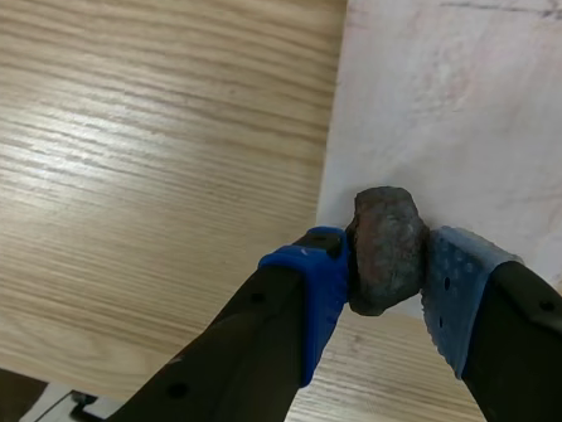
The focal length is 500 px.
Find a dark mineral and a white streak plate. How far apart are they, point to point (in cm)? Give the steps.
Dark mineral: pixel (386, 246), depth ~ 12.6 cm
White streak plate: pixel (516, 107), depth ~ 9.9 cm
Offset in the image plane ~ 3.6 cm
Depth offset = 12.6 - 9.9 = 2.7 cm
Straight-line distance = sqrt(offset in the image plane**2 + depth offset**2) = sqrt(3.6**2 + 2.7**2) = 4.5 cm
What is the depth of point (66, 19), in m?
0.123
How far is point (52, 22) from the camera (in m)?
0.124
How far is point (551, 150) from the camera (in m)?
0.103
